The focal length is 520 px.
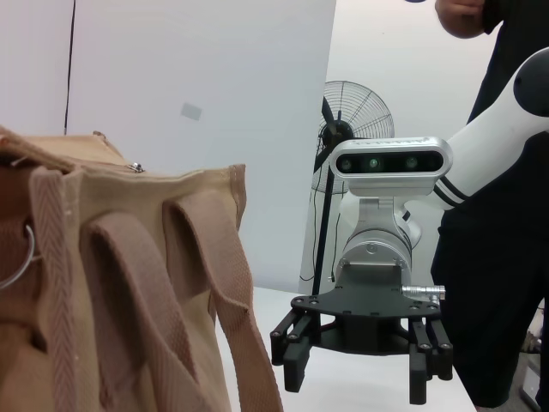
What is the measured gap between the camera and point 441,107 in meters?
2.237

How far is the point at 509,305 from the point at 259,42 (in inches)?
29.25

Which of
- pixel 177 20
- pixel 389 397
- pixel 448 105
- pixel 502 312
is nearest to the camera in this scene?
pixel 389 397

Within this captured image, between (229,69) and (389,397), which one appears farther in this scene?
(229,69)

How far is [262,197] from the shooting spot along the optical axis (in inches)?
33.06

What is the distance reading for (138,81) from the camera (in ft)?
2.724

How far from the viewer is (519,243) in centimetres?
104.1

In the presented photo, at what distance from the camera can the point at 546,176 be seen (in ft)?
3.192

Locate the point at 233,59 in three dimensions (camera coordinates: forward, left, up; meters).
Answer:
(0.806, 0.054, 0.229)

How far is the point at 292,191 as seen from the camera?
2.741ft

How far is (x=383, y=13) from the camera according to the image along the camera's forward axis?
219.2cm

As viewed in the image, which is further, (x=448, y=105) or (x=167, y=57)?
(x=448, y=105)

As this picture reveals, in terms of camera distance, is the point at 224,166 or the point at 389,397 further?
the point at 224,166

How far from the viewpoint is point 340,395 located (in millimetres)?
543

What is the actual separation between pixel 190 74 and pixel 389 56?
62.89 inches

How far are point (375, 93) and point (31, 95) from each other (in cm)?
173.2

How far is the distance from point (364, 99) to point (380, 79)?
0.160 metres

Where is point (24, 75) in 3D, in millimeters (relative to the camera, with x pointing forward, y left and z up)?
(723, 335, 183)

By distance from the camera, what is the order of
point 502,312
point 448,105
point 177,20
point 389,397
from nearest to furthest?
1. point 389,397
2. point 177,20
3. point 502,312
4. point 448,105

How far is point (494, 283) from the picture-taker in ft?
3.537

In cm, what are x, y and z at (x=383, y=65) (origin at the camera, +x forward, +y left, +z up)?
(223.0, -48.4, 60.6)

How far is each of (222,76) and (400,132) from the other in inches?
63.19

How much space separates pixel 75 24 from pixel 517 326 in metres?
1.025
